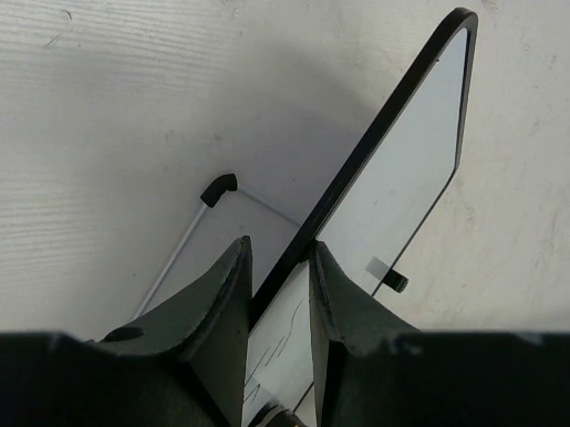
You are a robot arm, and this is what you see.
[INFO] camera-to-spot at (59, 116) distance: 0.235m
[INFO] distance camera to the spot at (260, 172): 0.290m
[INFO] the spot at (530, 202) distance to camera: 0.407m
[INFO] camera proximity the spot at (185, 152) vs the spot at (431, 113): the spot at (431, 113)
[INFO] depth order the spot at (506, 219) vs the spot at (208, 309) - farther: the spot at (506, 219)
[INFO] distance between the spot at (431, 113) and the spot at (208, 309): 0.123m
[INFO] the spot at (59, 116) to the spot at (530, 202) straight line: 0.398m
